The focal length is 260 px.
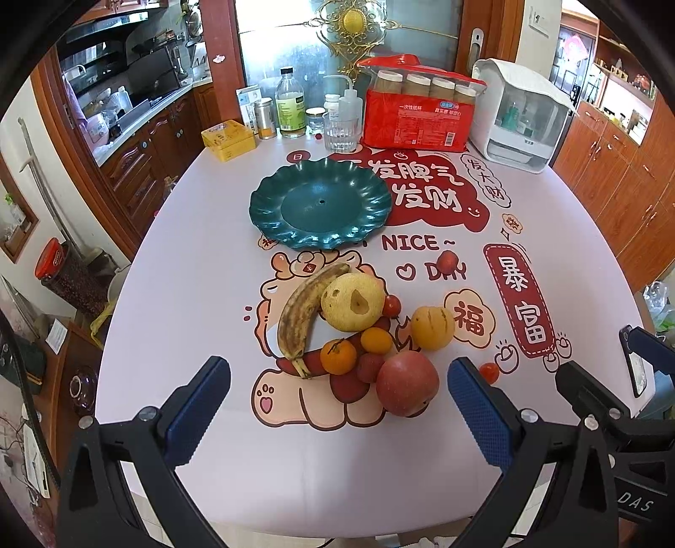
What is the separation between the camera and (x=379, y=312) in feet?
0.953

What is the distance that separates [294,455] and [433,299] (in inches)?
10.46

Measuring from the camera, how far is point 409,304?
1.106ft

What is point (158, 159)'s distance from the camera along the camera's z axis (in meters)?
1.228

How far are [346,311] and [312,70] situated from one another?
67.9 cm

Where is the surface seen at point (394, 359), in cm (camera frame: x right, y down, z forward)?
(5.8, 7.3, 24.7)

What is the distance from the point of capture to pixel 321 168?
47.8 centimetres

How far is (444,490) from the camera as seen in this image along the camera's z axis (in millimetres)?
207

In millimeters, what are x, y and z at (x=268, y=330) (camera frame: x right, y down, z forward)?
(-86, 57, 318)

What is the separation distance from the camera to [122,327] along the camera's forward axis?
31.4 centimetres

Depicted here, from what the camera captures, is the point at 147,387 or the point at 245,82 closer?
the point at 147,387

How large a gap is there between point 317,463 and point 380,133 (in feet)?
2.074

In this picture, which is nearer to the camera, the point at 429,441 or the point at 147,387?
the point at 429,441

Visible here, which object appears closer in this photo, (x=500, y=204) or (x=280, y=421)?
(x=280, y=421)

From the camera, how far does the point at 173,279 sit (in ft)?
1.189

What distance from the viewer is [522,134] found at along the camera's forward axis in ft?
1.507

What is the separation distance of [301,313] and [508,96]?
0.695 metres

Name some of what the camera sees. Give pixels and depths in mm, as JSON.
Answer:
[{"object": "spotted banana", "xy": [301, 314], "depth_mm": 296}, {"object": "small red fruit", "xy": [447, 262], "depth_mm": 341}, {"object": "yellow pear", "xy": [352, 301], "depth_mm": 284}, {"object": "white appliance", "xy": [516, 118], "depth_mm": 448}, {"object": "empty teal wavy plate", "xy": [321, 206], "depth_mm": 429}, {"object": "red apple", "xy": [407, 383], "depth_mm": 223}]
